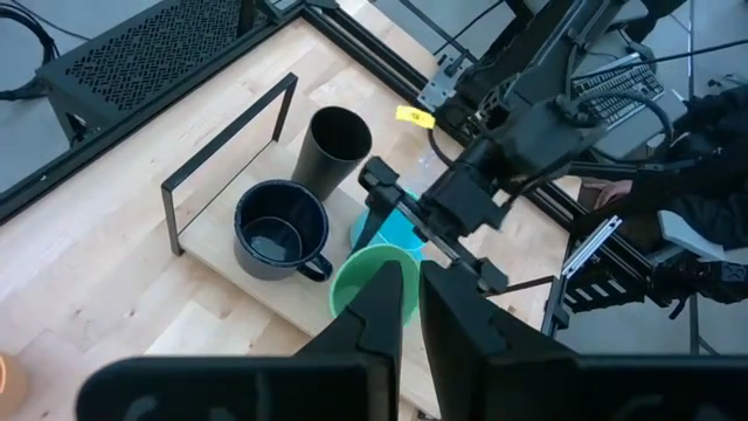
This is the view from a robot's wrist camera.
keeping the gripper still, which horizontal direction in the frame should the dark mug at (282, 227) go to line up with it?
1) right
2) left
1
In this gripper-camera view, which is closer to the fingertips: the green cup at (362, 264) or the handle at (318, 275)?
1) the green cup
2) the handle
1
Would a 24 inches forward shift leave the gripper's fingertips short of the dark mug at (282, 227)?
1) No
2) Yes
1
